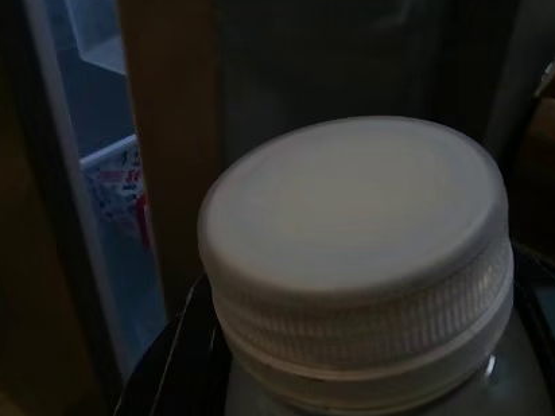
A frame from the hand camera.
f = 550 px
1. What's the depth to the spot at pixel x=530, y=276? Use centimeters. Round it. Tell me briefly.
The estimated depth of the spot at pixel x=530, y=276 from the camera is 8 centimeters.
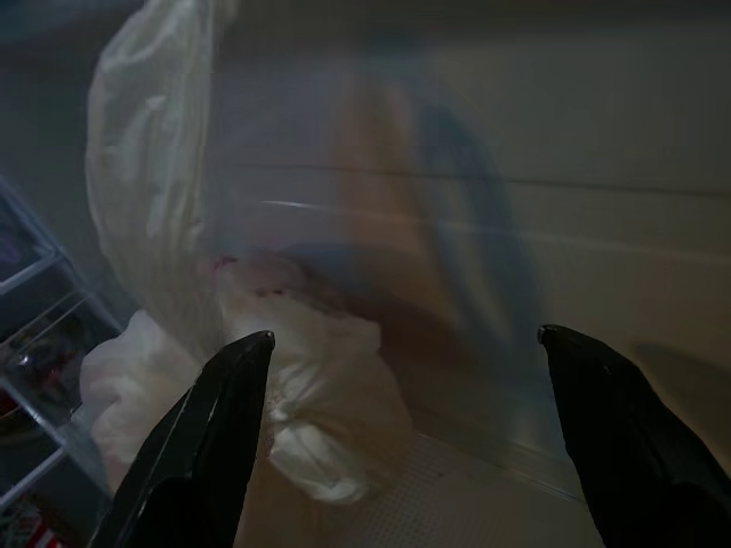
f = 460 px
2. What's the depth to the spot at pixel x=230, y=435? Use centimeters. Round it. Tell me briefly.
The estimated depth of the spot at pixel x=230, y=435 from the camera is 8 centimeters.
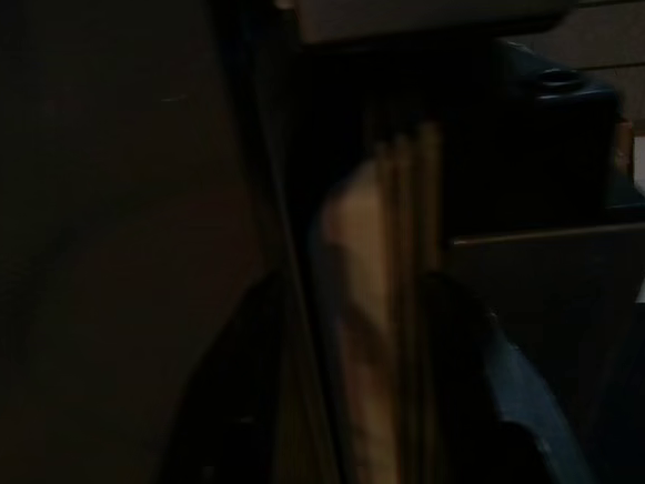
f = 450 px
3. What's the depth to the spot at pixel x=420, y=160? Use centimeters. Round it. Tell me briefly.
The estimated depth of the spot at pixel x=420, y=160 from the camera is 9 centimeters.
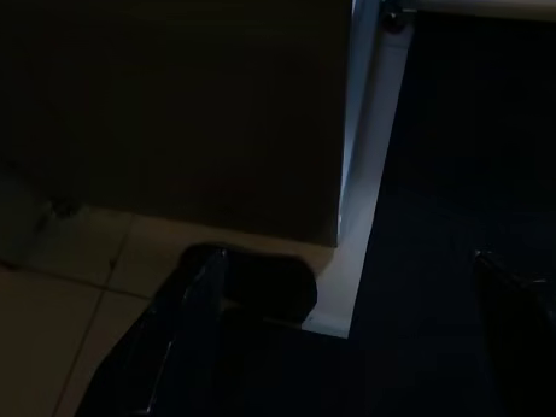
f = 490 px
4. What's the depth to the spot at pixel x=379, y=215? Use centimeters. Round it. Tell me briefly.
The estimated depth of the spot at pixel x=379, y=215 from the camera is 59 centimeters.
